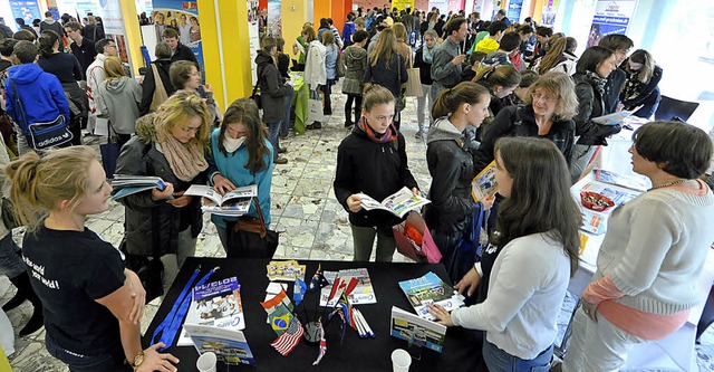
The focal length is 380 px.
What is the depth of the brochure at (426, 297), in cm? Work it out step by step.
Opposite edges: (418, 316), (461, 295)
True span ≈ 23.2 cm
Span in the image = √((461 − 418)² + (316 − 295)²) = 48 px
Distance = focal length × true span ÷ span in the image = 380 × 23.2 ÷ 48 = 183.7 cm
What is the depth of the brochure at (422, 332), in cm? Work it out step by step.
Opposite edges: (390, 320), (444, 341)
True span ≈ 23.0 cm
Span in the image = √((444 − 390)² + (341 − 320)²) = 58 px
Distance = focal length × true span ÷ span in the image = 380 × 23.0 ÷ 58 = 150.7 cm
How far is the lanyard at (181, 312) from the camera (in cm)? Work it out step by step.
Opposite edges: (215, 266), (165, 348)
True span ≈ 42.0 cm
Span in the image = √((215 − 165)² + (348 − 266)²) = 96 px
Distance = focal length × true span ÷ span in the image = 380 × 42.0 ÷ 96 = 166.2 cm
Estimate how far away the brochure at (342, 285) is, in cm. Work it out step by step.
Opposite edges: (319, 297), (374, 292)
True span ≈ 27.3 cm
Span in the image = √((374 − 319)² + (297 − 292)²) = 55 px
Distance = focal length × true span ÷ span in the image = 380 × 27.3 ÷ 55 = 188.6 cm
